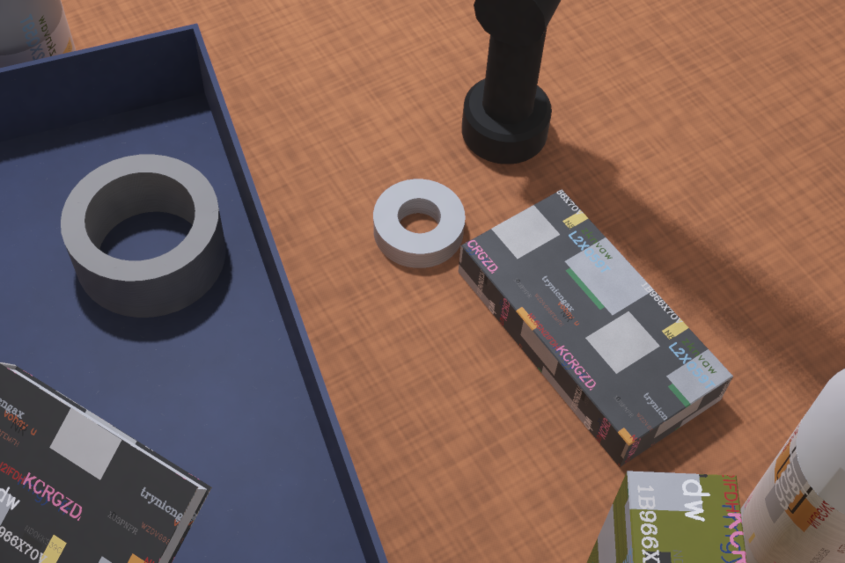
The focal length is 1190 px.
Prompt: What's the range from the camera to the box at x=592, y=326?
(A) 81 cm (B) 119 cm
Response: A

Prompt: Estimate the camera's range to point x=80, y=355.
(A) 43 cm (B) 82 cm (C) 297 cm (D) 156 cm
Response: B

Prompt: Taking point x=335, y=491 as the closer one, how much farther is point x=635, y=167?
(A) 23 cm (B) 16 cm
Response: B

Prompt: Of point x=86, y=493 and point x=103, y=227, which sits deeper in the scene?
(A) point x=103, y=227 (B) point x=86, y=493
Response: A

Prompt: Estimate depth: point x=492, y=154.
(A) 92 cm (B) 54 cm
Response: A

